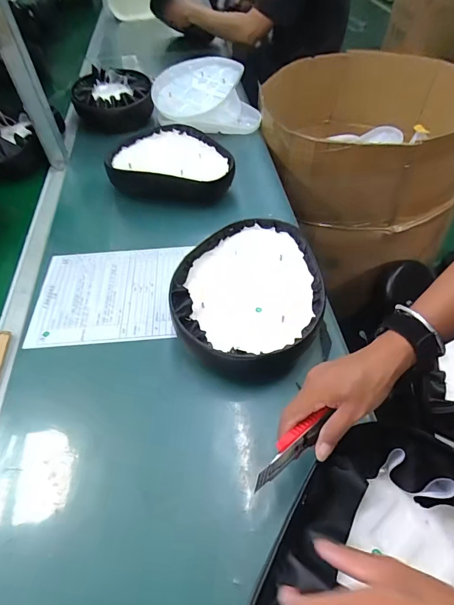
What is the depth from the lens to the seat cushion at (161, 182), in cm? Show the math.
Edges: (104, 162), (234, 174)
True span across the line of sight ≈ 28.8 cm
Span in the image = sqrt((234 - 104)^2 + (174 - 162)^2) = 131 px
Focal length ≈ 380 px
Distance from the camera = focal length * true span / span in the image = 380 * 28.8 / 131 = 83.5 cm
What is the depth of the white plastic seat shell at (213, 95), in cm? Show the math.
Edges: (156, 114), (260, 114)
True span across the line of sight ≈ 27.8 cm
Span in the image = 260 - 156 = 104 px
Distance from the camera = focal length * true span / span in the image = 380 * 27.8 / 104 = 101.6 cm
